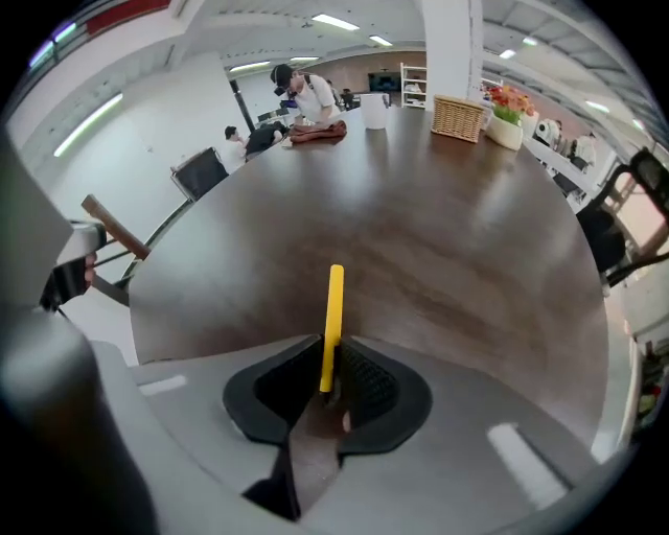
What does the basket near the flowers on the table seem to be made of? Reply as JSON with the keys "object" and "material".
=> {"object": "basket", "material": "wicker"}
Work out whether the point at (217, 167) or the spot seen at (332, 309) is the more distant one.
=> the point at (217, 167)
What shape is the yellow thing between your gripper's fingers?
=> It is long, thin and straight, like a stick.
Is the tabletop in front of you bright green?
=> No, it's brown.
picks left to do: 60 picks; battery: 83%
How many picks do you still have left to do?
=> 60 picks
